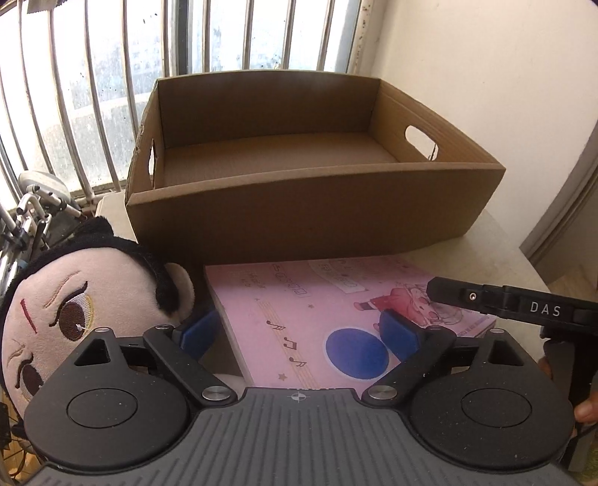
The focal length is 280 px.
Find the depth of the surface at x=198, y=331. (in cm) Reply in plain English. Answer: The range from the camera to the surface at x=198, y=331 is 11.7 cm.
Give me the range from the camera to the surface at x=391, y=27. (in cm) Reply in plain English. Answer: In camera coordinates, the surface at x=391, y=27 has a depth of 64.2 cm.
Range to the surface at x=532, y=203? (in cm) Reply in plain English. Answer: The camera is separated from the surface at x=532, y=203 by 40.9 cm.
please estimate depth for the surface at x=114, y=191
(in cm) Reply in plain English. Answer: The surface at x=114, y=191 lies at roughly 81.1 cm from the camera.
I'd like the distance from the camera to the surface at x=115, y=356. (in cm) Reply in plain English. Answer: The surface at x=115, y=356 lies at roughly 7.0 cm from the camera.
